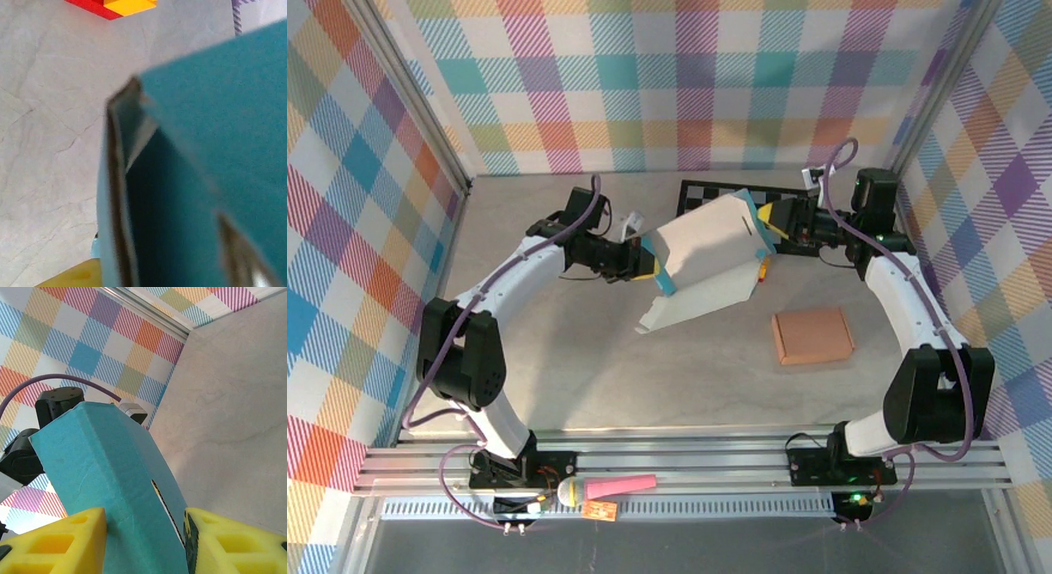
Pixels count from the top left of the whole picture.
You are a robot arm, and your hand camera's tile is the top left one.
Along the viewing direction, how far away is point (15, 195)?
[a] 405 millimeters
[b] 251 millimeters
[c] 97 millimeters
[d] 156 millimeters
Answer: b
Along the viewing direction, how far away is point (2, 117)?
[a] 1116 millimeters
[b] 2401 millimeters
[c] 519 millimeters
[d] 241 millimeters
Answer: d
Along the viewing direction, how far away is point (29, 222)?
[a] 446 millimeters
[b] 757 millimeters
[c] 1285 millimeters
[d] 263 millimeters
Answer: d
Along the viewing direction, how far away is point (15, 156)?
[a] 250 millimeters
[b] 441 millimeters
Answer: a
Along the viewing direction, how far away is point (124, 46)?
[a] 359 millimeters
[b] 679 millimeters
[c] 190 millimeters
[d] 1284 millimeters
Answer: a
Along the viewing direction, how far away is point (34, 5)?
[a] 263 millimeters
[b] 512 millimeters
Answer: a
